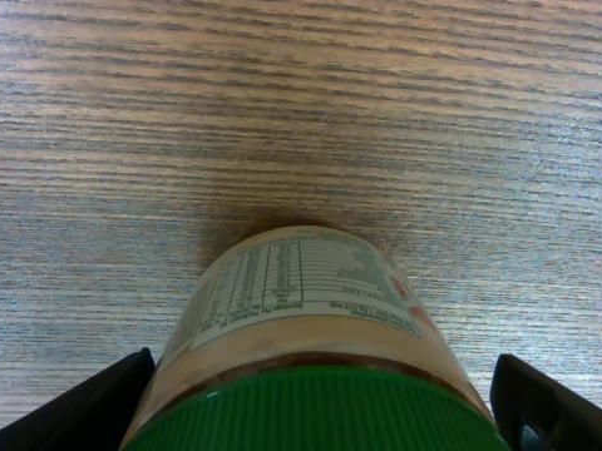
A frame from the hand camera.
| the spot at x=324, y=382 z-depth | 2.2 inches |
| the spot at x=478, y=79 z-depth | 4.0 inches |
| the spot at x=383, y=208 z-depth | 4.4 inches |
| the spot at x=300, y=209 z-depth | 4.4 inches |
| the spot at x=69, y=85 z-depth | 4.0 inches |
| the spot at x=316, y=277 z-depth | 3.2 inches |
